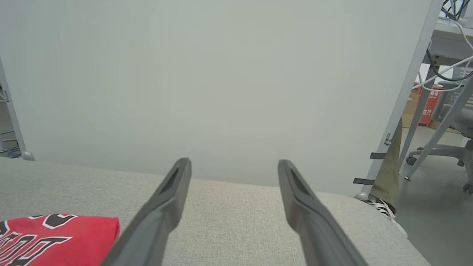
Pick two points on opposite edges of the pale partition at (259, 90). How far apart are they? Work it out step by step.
Real span ≈ 117.8 cm
Edges: (10, 90), (400, 90)
Span in the image = 400 - 10 = 390 px
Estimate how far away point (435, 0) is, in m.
0.45
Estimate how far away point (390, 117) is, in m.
0.60
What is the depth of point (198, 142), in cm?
69.0
